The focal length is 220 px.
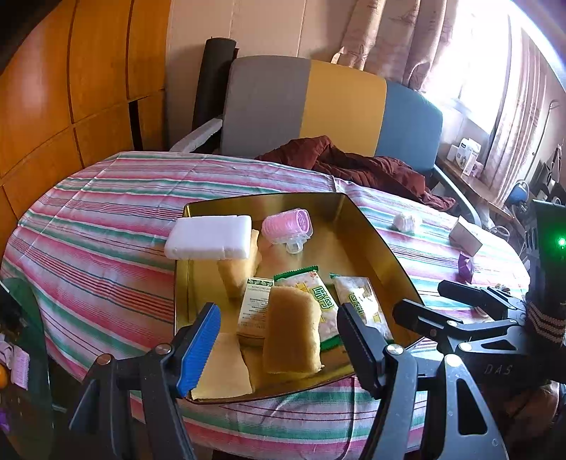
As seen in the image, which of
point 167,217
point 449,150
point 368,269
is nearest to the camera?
point 368,269

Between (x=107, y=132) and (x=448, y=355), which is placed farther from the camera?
(x=107, y=132)

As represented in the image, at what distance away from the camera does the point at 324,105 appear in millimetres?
824

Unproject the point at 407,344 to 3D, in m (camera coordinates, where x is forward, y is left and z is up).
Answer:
(0.231, -0.171, -0.129)

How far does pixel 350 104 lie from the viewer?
804 millimetres

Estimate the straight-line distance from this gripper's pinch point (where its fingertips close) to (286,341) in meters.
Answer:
0.062

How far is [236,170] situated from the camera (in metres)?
0.494

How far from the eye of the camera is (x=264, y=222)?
0.313 metres

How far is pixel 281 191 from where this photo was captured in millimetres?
446

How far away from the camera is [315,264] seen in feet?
1.038

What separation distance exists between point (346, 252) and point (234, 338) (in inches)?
8.88

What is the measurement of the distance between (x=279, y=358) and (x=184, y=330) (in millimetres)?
104

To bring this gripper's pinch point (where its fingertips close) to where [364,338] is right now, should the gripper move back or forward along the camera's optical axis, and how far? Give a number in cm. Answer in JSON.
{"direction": "back", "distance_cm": 4.5}

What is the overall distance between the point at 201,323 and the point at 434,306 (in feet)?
1.149

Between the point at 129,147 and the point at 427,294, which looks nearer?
the point at 427,294

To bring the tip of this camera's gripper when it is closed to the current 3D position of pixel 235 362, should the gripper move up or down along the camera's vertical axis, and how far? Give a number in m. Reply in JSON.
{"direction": "down", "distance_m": 0.069}

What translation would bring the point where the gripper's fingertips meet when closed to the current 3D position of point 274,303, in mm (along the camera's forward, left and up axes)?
(57, 3, -14)

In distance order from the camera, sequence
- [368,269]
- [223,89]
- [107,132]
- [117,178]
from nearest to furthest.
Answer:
[368,269]
[117,178]
[107,132]
[223,89]

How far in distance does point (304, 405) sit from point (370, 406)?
7.7cm

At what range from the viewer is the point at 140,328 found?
215 millimetres

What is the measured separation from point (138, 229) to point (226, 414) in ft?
1.065

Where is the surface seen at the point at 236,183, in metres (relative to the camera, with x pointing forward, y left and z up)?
(0.453, 0.090, 0.138)

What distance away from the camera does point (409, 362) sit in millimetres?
66

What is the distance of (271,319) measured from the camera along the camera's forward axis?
182mm

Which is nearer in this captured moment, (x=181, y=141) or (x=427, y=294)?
(x=427, y=294)

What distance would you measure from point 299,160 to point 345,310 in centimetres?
57.3

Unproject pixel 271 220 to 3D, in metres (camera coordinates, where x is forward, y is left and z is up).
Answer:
(0.304, 0.010, 0.038)
